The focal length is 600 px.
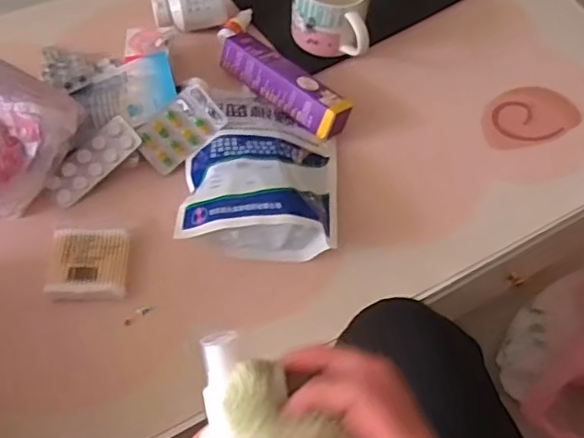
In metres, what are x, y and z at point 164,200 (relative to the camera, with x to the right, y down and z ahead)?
(-0.147, -0.021, 0.693)

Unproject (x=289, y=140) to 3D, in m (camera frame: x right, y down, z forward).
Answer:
(-0.003, -0.091, 0.697)

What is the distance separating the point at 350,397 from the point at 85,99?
21.42 inches

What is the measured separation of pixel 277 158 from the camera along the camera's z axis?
2.126 feet

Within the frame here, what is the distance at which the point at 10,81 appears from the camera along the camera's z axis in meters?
0.629

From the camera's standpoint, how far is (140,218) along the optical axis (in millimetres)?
639

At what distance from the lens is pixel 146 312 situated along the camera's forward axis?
0.607 m

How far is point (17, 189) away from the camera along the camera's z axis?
2.032 ft

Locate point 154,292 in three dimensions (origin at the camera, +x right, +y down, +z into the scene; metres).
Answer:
(-0.141, 0.075, 0.614)

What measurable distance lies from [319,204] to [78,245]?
255mm

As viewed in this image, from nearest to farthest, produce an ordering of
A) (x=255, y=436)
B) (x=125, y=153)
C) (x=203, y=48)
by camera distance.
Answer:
1. (x=255, y=436)
2. (x=125, y=153)
3. (x=203, y=48)

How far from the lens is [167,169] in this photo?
27.13 inches

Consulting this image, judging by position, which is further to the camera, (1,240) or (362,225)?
(362,225)

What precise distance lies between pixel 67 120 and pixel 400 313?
1.277ft

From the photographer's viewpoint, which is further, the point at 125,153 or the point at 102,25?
the point at 102,25

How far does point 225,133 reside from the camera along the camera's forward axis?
0.682 m

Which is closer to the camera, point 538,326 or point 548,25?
point 548,25

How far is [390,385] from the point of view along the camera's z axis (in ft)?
0.958

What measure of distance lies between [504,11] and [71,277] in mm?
671

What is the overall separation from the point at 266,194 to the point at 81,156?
0.221 metres

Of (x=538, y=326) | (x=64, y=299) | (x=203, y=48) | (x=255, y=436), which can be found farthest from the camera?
(x=538, y=326)

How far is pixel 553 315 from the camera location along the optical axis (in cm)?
98.4

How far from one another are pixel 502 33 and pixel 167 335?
61.1 centimetres
